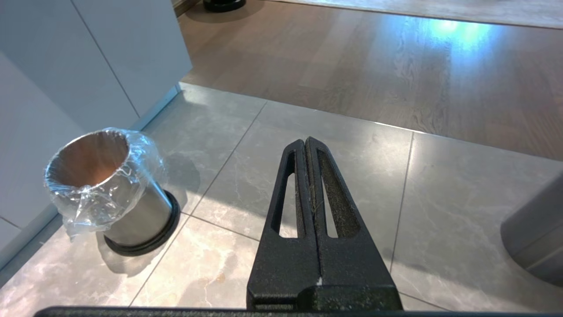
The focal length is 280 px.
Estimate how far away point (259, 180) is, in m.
0.87
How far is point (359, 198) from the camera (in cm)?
80.6
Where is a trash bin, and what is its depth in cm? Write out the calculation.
Location: (139, 215)
Endpoints: (88, 134), (137, 254)
Size in the image = sqrt((137 - 88)^2 + (254 - 134)^2) = 130 px
Real size: about 33.0 cm
Depth = focal length * real size / size in the image = 280 * 33.0 / 130 = 71.1 cm
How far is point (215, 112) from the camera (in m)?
1.08
